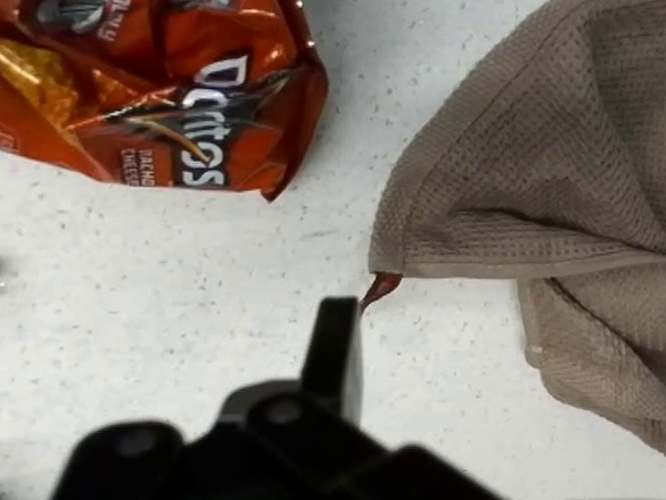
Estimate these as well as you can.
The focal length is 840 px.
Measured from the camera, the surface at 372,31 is 34.9cm away.
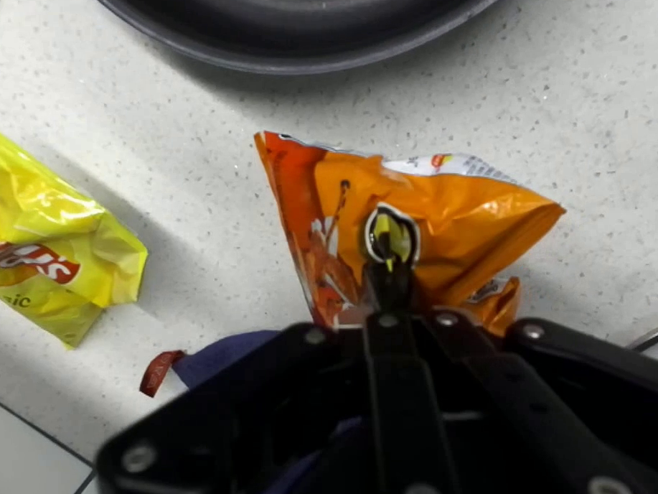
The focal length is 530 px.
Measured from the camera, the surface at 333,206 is 17.6cm away.
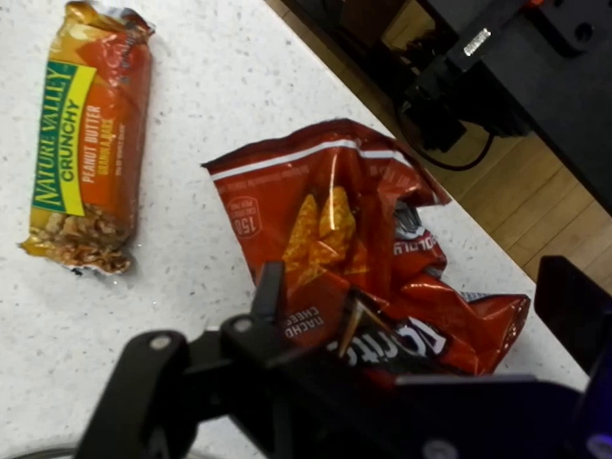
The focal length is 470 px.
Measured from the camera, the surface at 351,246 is 19.8cm away.
